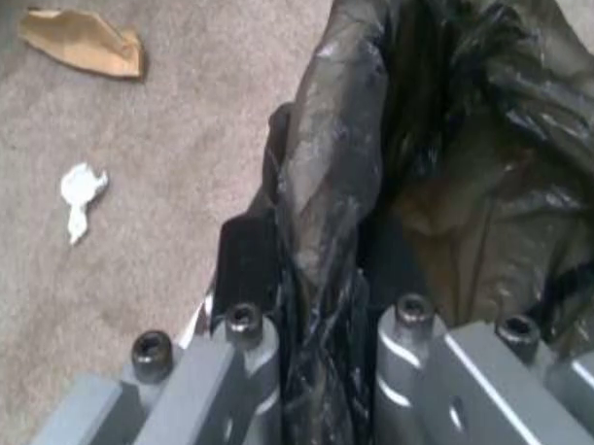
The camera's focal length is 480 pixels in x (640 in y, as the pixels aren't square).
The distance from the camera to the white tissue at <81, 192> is 563 mm.
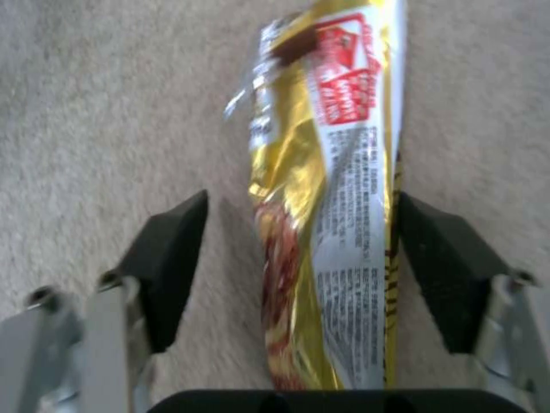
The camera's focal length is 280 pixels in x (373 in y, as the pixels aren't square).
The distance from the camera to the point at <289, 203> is 118 mm.
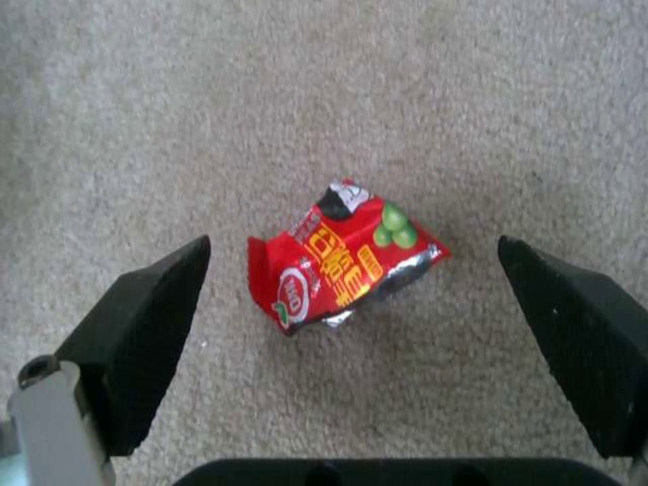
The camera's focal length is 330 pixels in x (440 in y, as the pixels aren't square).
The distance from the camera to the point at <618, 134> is 129 mm.
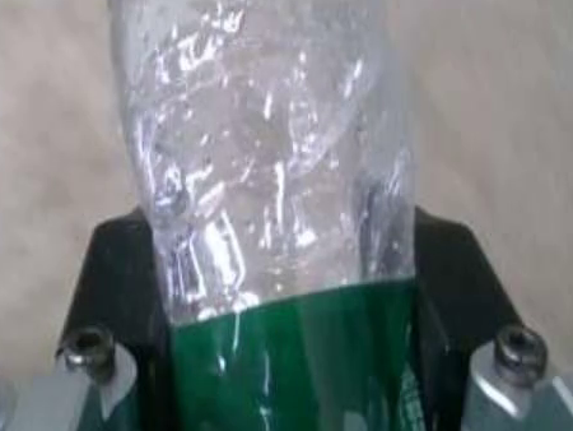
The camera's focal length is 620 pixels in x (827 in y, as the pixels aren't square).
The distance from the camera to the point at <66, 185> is 504 mm.
